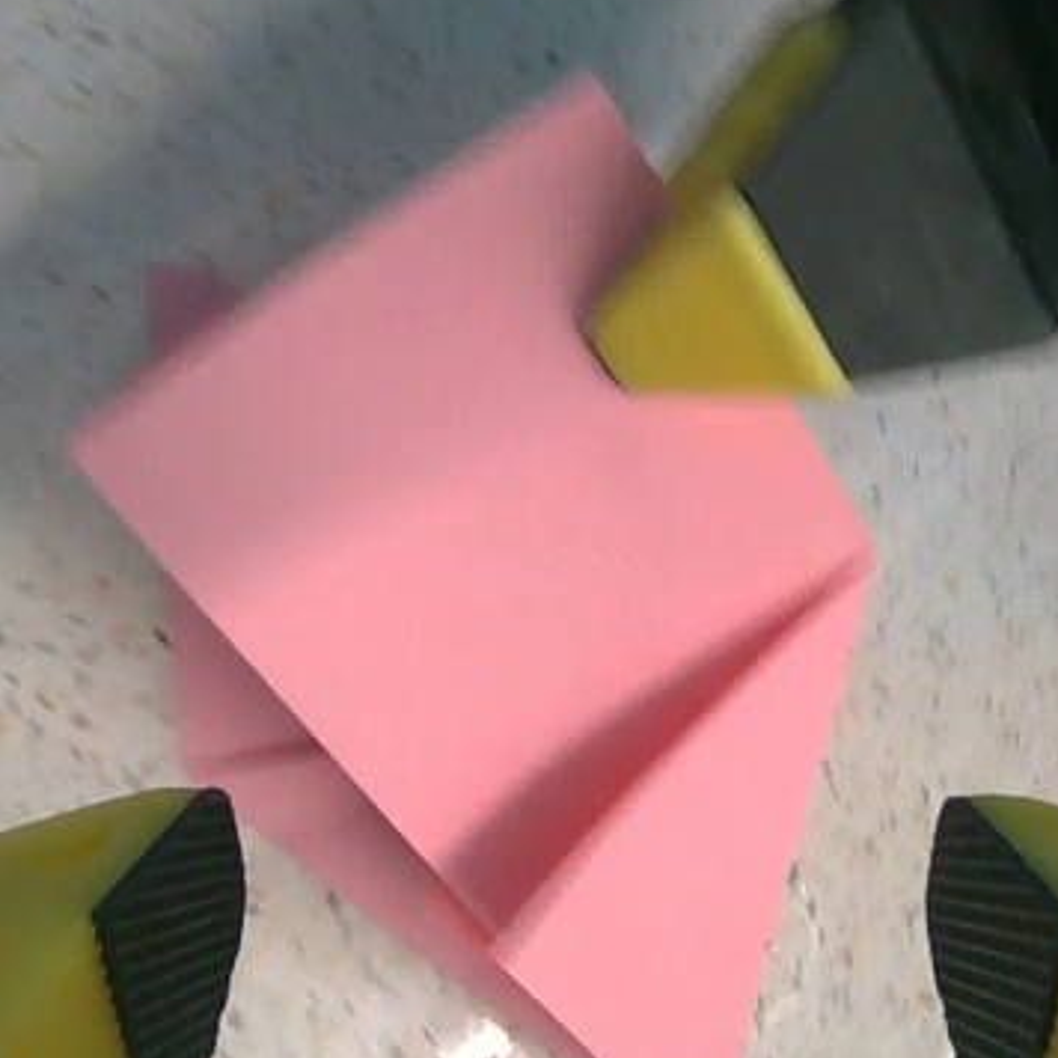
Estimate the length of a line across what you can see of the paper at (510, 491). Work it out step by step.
True span ≈ 13.3 cm
Opposite edges: (321, 253), (795, 848)
Span in pixels = √((795 - 321)² + (848 - 253)²) = 761 px
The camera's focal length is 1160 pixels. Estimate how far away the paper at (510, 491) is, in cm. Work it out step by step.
Distance from the camera = focal length · true span / span in pixels = 1160 · 13.3 / 761 = 20.3 cm
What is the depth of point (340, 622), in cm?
17.6
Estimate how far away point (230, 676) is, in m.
0.22
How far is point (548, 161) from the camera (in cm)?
18.6
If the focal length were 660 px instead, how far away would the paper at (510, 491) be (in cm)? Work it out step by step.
Distance from the camera = focal length · true span / span in pixels = 660 · 13.3 / 761 = 11.5 cm
